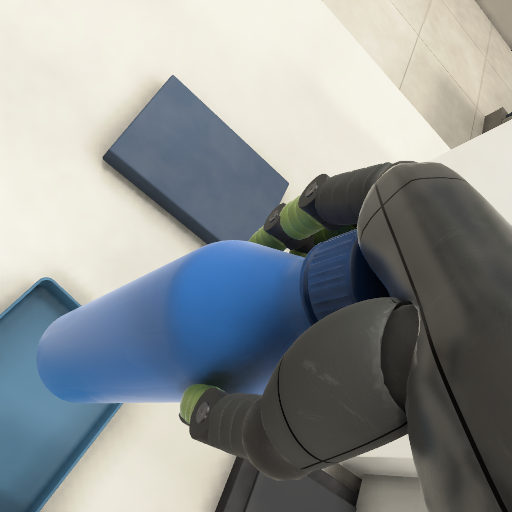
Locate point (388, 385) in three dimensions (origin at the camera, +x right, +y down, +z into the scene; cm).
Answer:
(2.6, 2.5, 9.6)

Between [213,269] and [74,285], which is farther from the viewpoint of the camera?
[74,285]

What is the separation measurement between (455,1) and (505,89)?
2.316 ft

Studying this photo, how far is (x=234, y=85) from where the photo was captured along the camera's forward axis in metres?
0.743

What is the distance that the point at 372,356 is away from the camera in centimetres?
9.5

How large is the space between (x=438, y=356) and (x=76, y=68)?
61.1 cm

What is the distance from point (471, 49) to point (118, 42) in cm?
334.2

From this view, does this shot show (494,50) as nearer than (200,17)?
No

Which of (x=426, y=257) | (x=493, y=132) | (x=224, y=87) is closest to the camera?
(x=426, y=257)

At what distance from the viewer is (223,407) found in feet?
0.475

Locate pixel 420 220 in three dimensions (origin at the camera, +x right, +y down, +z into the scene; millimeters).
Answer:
(37, -8, 110)

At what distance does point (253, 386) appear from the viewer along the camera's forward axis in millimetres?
175

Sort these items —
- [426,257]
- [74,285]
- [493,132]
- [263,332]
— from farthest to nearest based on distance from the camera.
[493,132], [74,285], [263,332], [426,257]

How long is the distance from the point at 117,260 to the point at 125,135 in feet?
0.483

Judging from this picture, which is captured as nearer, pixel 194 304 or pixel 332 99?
pixel 194 304

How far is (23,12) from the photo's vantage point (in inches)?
22.31

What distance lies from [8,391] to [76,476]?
0.102m

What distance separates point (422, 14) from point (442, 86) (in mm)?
506

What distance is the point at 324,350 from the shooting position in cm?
10.3

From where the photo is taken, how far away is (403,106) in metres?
1.033

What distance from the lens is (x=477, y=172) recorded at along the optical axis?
0.791 metres

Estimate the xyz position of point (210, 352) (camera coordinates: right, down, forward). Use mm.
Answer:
(-16, 33, 167)

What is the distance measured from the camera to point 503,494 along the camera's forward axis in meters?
0.066
